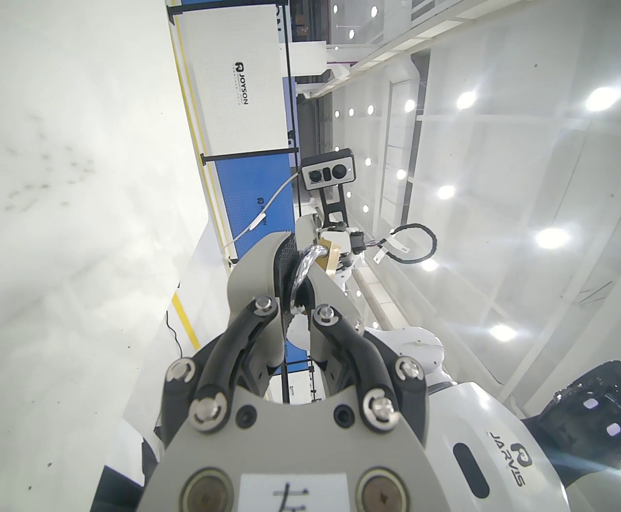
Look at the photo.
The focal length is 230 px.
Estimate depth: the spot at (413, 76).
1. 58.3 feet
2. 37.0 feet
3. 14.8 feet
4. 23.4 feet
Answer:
3
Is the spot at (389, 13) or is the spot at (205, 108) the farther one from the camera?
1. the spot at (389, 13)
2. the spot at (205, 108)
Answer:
1
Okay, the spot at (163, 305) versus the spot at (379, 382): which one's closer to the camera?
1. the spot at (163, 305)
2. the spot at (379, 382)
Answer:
2
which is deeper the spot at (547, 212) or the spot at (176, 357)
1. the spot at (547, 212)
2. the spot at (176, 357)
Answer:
1
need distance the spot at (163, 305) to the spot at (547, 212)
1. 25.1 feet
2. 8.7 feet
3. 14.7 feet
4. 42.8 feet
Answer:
3
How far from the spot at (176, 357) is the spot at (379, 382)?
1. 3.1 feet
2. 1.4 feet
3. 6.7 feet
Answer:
3
